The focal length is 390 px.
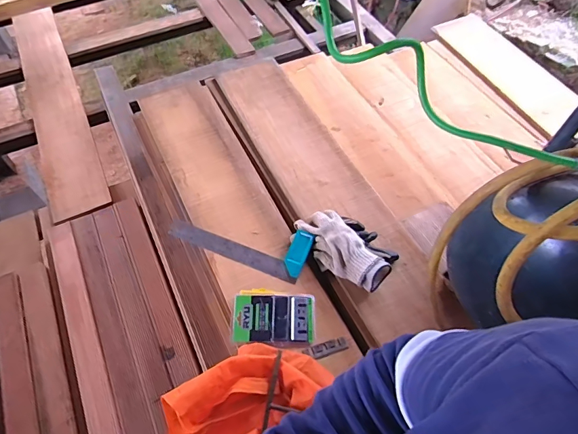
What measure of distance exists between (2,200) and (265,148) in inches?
69.17

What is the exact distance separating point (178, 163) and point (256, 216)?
0.857ft

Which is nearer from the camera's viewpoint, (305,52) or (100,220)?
(100,220)

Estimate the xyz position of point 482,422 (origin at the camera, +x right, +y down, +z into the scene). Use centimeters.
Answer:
(10.6, 11.3, 20.8)

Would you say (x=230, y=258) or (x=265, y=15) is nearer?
(x=230, y=258)

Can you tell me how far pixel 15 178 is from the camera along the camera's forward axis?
7.112 ft

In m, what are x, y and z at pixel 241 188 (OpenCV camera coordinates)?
(-0.113, -0.064, 0.928)

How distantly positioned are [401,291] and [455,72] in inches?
34.71

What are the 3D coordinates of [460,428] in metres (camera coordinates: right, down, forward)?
(0.099, 0.122, 0.217)

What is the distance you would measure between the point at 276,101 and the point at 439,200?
50.8 centimetres

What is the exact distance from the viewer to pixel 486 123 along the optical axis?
3.832ft

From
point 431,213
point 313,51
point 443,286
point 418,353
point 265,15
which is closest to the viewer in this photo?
point 418,353

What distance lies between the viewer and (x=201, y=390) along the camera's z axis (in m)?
0.609

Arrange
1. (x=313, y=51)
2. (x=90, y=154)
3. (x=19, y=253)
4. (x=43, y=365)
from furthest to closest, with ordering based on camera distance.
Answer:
(x=313, y=51) → (x=90, y=154) → (x=19, y=253) → (x=43, y=365)

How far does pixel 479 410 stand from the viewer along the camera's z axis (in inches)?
8.29

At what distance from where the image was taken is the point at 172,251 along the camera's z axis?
3.196 ft

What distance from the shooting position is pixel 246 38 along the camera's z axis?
77.54 inches

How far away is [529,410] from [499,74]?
1316 millimetres

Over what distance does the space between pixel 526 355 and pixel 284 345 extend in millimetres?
540

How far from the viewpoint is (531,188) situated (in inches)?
19.93

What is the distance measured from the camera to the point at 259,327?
723mm

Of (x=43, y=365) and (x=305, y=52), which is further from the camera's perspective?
(x=305, y=52)

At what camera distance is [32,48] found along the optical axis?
6.159ft
